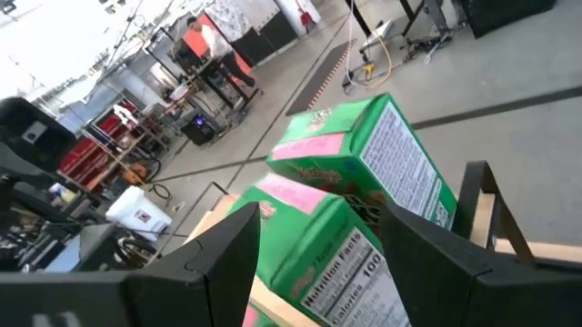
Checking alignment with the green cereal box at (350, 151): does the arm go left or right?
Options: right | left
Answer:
right
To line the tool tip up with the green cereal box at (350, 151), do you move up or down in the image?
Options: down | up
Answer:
up
